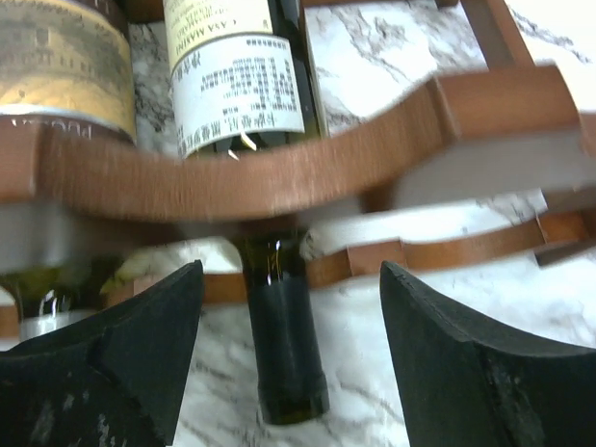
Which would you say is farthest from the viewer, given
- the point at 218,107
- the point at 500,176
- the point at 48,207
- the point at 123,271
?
the point at 123,271

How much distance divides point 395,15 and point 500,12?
7.7 cm

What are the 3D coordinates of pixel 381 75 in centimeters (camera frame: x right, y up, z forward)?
(5.8, 10.3, 26.0)

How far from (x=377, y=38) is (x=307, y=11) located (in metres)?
0.056

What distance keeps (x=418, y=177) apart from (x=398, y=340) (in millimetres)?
65

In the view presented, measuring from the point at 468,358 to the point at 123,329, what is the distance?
0.074 m

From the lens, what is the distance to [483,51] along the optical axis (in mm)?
239

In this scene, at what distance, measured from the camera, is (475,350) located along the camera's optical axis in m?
0.067

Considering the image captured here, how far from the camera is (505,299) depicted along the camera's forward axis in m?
0.208

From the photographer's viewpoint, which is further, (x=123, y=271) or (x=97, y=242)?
(x=123, y=271)

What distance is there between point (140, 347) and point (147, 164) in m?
0.047

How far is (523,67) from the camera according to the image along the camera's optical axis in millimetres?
70

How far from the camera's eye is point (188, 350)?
13.2cm

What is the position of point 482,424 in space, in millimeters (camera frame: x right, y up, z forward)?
(32, -35, 64)

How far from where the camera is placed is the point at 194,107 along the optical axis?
159mm

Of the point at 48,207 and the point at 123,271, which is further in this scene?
the point at 123,271

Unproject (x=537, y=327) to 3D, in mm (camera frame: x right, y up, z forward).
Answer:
(132, -57, 203)

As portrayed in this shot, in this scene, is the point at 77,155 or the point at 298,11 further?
the point at 298,11

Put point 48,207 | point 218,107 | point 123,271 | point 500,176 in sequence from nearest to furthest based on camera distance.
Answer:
point 48,207 → point 500,176 → point 218,107 → point 123,271

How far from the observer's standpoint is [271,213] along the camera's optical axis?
0.268ft

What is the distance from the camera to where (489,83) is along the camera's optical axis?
0.069 m

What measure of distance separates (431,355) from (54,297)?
15.1 centimetres

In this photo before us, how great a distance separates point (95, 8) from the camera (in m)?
0.178
